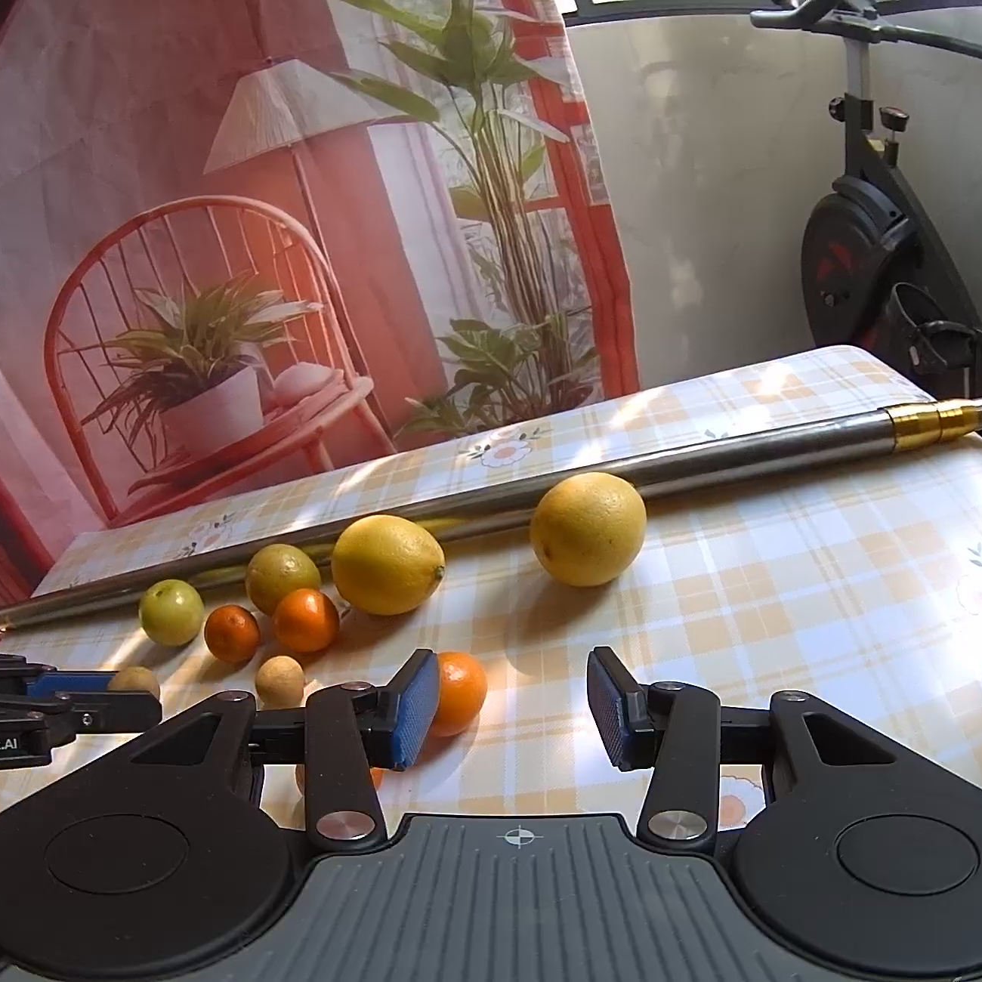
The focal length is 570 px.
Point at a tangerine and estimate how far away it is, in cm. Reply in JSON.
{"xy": [461, 677], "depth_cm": 23.0}
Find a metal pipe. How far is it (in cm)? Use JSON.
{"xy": [918, 424], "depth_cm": 28.1}
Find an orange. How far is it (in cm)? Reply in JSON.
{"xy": [230, 632], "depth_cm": 29.8}
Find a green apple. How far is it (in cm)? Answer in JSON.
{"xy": [171, 605], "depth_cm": 32.0}
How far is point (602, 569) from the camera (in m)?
0.264
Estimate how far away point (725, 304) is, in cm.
126.3
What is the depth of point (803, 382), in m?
0.398
